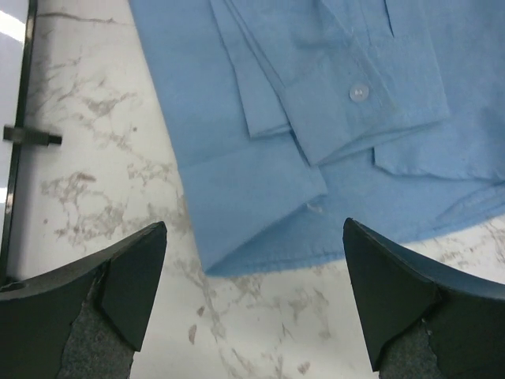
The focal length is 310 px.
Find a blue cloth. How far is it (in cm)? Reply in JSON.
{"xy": [267, 211], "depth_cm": 23.4}
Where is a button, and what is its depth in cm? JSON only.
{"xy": [360, 91], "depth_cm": 19.7}
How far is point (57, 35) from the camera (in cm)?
27.4
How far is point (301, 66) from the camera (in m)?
0.223
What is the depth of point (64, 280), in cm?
8.0
